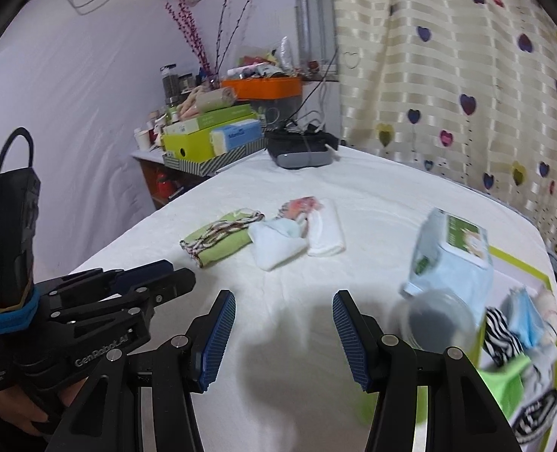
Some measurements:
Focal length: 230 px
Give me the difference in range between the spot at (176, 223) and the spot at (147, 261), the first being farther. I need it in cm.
Roughly 7.0 cm.
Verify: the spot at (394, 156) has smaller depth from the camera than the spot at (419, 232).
no
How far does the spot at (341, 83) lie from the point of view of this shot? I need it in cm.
It's 55.3 cm away.
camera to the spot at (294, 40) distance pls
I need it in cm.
Looks like 68.1 cm.
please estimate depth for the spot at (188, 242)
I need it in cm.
That's 27.7 cm.
